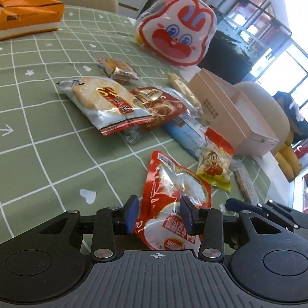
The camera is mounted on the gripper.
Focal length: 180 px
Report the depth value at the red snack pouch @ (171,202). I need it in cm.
It's roughly 15.0 cm from the lens.

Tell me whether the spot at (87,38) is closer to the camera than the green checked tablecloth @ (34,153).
no

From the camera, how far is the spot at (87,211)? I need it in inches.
5.5 in from the camera.

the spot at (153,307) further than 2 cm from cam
yes

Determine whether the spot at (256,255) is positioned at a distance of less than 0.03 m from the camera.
no

